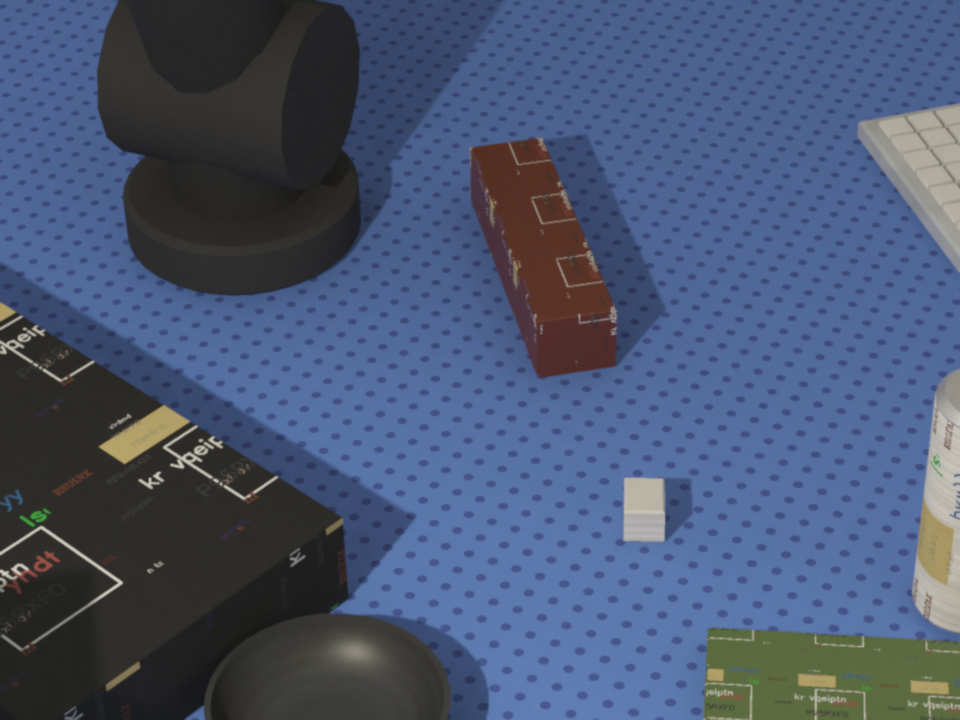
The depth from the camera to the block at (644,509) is 4.2 feet.
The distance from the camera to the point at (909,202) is 5.0 feet.
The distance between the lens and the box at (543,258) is 4.7 feet.
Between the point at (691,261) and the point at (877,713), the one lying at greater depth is the point at (691,261).
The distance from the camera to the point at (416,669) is 3.9 feet.
